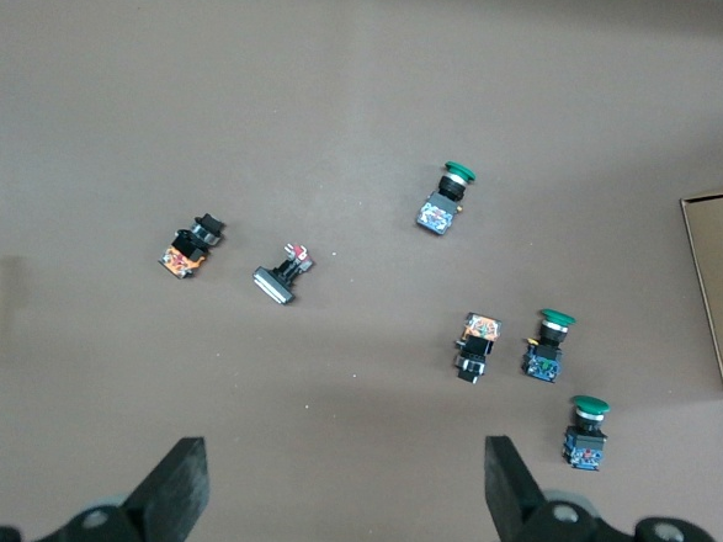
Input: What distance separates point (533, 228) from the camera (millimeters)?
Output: That's 543 millimeters.
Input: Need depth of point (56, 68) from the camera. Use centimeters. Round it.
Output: Approximately 56 centimeters.
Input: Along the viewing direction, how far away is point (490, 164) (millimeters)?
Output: Its depth is about 544 millimeters.
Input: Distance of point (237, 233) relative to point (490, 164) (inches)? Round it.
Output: Straight line: 12 inches.
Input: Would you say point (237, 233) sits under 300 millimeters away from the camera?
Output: No
